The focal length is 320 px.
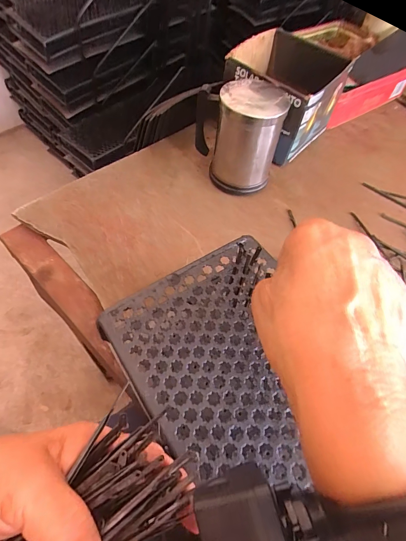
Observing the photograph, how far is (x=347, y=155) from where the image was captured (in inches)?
19.17

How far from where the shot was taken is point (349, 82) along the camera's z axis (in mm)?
581

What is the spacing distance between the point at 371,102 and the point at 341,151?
0.136 m

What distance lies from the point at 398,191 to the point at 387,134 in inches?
5.64

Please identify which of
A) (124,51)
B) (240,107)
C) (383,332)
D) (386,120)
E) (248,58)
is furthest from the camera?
(124,51)

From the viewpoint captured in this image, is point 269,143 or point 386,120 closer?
point 269,143

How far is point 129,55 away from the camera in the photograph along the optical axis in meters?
0.939

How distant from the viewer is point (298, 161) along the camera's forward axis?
479 millimetres

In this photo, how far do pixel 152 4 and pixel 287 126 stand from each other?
2.017ft

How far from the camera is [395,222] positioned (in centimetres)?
42.5

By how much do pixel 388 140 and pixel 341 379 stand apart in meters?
0.545

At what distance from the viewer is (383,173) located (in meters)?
0.473

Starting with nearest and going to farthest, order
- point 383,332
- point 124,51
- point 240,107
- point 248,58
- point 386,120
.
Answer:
point 383,332 → point 240,107 → point 248,58 → point 386,120 → point 124,51

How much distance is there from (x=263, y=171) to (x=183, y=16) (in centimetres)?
72.9

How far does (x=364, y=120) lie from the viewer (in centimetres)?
56.0

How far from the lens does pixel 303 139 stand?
455mm

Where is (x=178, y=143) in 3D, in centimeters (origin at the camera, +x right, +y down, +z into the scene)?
(-3.7, -19.1, 48.4)

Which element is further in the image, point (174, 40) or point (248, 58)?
point (174, 40)

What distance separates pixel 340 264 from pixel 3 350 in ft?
3.345

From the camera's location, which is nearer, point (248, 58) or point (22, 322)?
point (248, 58)

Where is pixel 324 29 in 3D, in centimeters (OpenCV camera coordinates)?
(23.0, -45.5, 60.7)

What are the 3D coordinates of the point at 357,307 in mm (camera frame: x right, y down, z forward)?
(61, 15, 127)

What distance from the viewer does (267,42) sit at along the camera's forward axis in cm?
46.7
